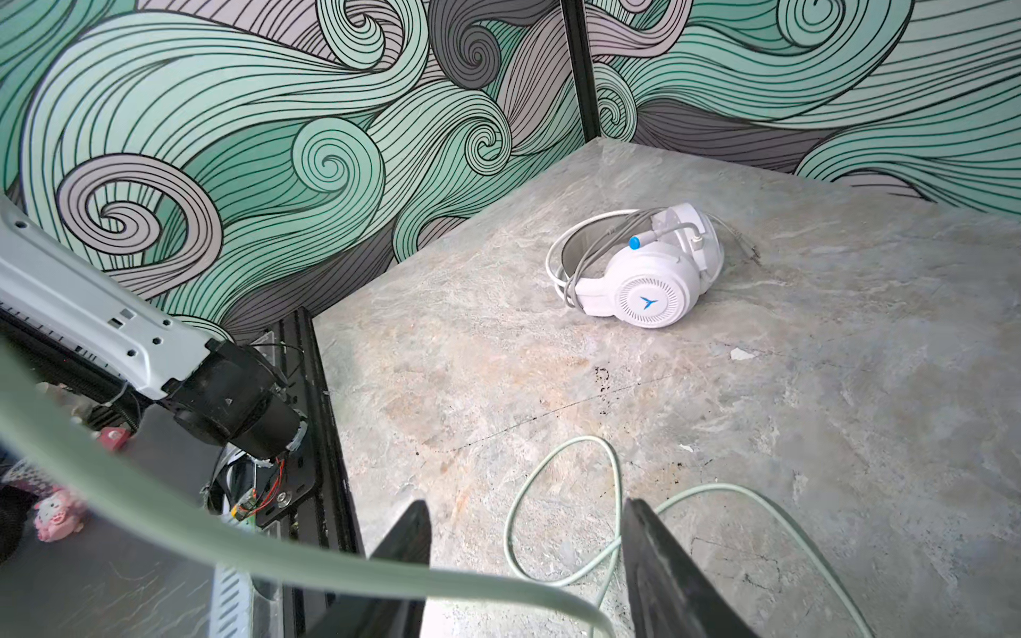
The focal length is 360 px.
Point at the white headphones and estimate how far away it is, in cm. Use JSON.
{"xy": [657, 275], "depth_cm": 35.6}
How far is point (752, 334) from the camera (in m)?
0.376
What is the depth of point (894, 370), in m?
0.312
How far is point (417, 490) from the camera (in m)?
0.370
